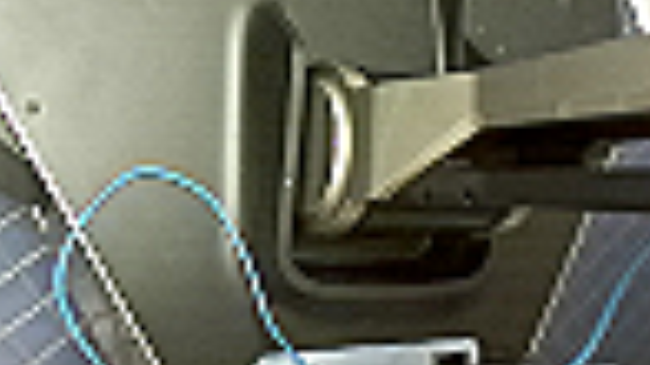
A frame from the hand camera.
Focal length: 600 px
Depth estimate for the spot at pixel (155, 361), please. [cm] -> 39.7 centimeters
For this image, determine the depth of the spot at pixel (155, 149). [cm] -> 40.7 centimeters
How far apart are the spot at pixel (155, 361) and the spot at pixel (116, 255) in real space, point to point? [cm] -> 7.8 centimeters
Which of the two, the spot at pixel (222, 202) or the spot at pixel (49, 149), is further from the camera? -> the spot at pixel (222, 202)
